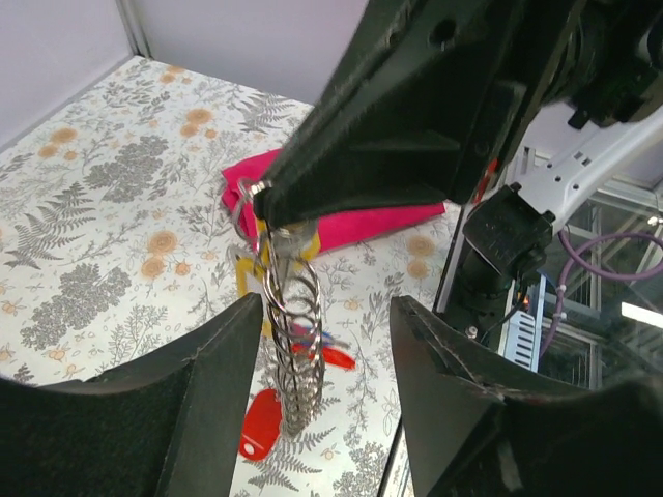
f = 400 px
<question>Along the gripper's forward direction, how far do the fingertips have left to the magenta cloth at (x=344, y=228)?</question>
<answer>About 0.301 m.</answer>
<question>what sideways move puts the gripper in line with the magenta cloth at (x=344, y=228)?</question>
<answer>Something like 0.019 m to the right.</answer>
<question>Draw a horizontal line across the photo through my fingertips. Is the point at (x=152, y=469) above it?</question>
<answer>No.</answer>
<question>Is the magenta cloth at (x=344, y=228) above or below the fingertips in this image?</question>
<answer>In the image, the magenta cloth at (x=344, y=228) is above the fingertips.</answer>
